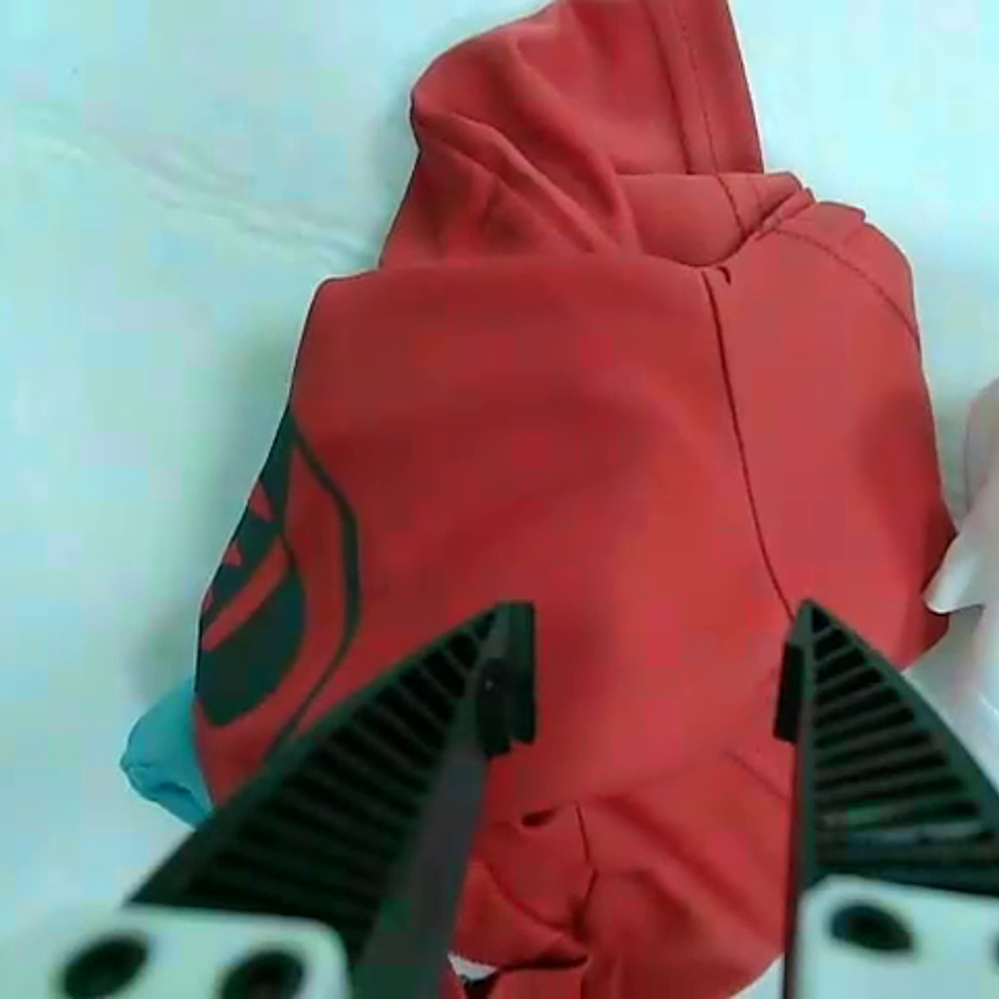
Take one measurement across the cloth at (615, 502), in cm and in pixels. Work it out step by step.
True size ~ 15.3 cm
Endpoints: (301, 351), (920, 649)
Size in pixels = sqrt((920 - 301)**2 + (649 - 351)**2) = 687 px
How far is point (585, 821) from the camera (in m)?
0.197
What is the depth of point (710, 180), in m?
0.220
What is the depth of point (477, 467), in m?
0.179
